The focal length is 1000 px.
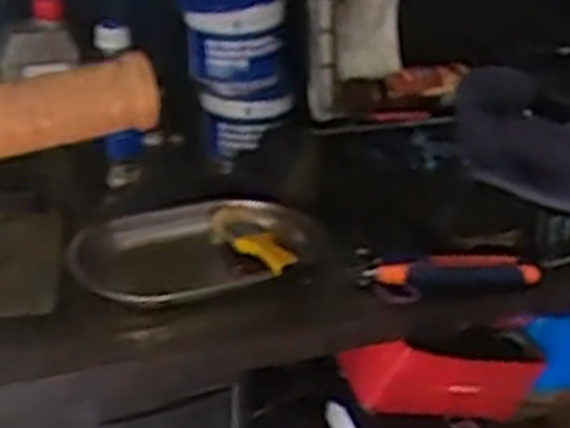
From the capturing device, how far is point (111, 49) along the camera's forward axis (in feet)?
3.231

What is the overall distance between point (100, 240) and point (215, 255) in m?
0.117

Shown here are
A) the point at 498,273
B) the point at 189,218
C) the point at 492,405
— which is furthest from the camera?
the point at 492,405

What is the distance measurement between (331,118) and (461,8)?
18.9 cm

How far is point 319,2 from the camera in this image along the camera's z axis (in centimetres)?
101.2

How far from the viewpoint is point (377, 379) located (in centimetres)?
94.8

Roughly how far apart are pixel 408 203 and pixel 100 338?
313 millimetres

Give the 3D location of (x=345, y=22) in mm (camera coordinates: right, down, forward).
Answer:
(62, -198, 1042)

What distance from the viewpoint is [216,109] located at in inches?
40.65

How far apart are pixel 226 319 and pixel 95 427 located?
13.0 centimetres

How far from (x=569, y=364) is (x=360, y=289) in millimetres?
359

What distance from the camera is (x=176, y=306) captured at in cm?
79.2

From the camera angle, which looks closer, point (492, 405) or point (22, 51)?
point (22, 51)

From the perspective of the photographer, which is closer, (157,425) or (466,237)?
(157,425)

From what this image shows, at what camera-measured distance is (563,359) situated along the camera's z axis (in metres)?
1.089

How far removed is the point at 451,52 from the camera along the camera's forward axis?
1099 millimetres

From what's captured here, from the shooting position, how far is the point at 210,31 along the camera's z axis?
3.239 feet

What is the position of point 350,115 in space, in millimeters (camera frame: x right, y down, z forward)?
(67, -101, 1038)

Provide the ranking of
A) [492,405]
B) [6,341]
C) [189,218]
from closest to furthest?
[6,341], [189,218], [492,405]

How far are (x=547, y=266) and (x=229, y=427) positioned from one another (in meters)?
0.302

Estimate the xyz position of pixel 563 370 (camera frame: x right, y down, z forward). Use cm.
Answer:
(30.1, 16.9, 109.9)

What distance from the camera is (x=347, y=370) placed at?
94.2cm

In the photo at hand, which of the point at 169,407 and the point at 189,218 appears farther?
the point at 189,218
